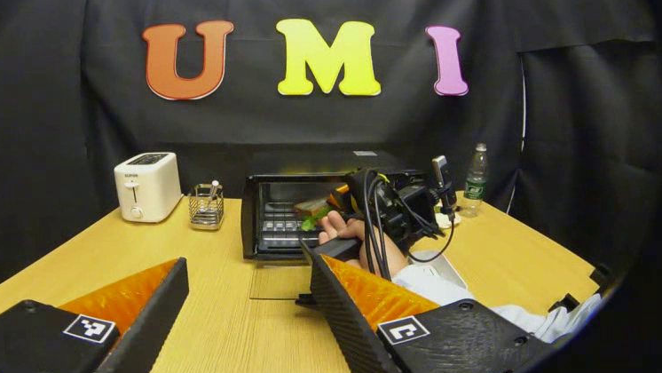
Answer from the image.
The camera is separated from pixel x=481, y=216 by 73.2 cm.
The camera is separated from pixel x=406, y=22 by 82.5 cm.
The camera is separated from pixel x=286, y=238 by 52.1 cm.
